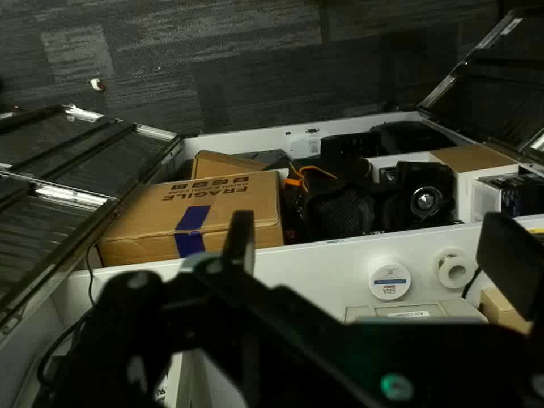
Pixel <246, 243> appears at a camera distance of 13.1 cm.
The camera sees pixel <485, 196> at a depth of 78.4 cm.
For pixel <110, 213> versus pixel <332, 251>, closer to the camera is pixel <332, 251>.
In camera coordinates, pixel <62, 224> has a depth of 76.0 cm.
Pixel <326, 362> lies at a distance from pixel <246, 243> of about 6.3 cm.
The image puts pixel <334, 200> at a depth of 79.8 cm.
